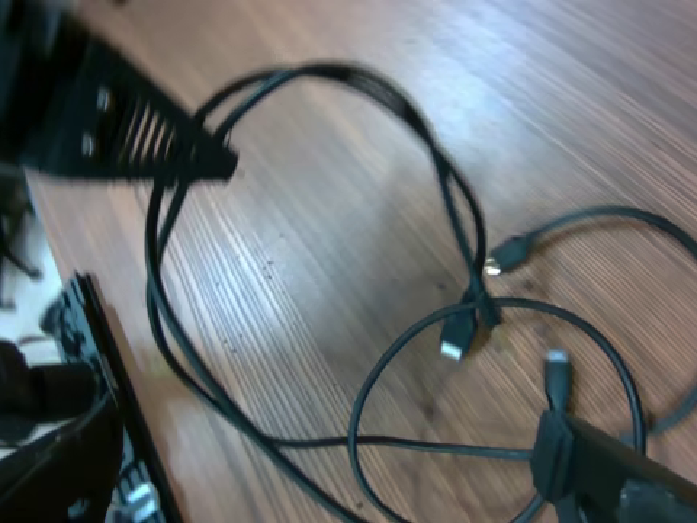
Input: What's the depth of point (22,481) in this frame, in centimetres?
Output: 6 cm
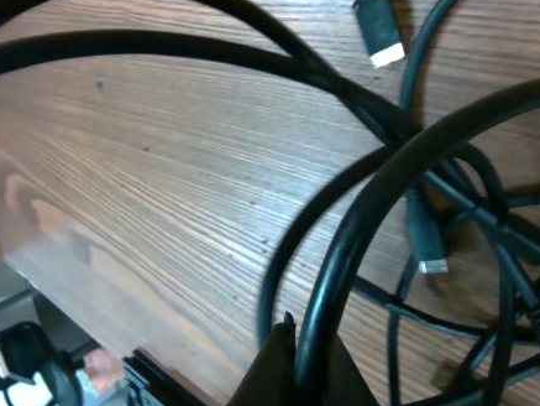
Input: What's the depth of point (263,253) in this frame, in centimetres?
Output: 27 cm
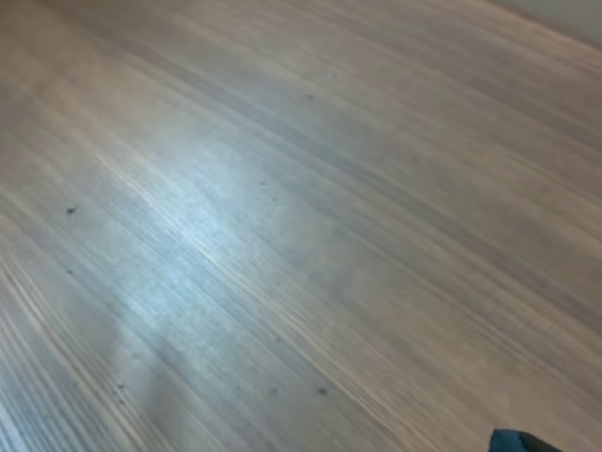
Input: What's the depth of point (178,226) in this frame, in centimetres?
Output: 52 cm
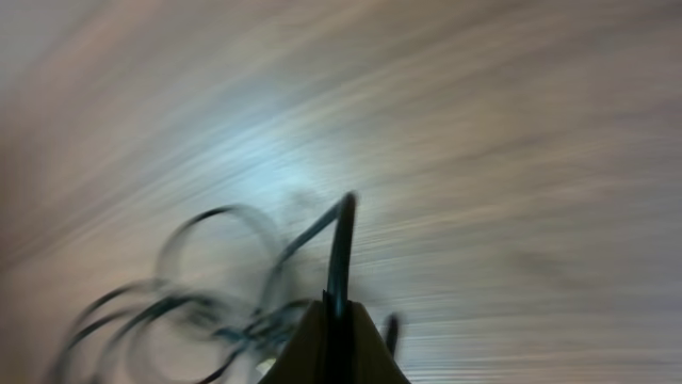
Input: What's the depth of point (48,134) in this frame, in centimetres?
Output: 55 cm
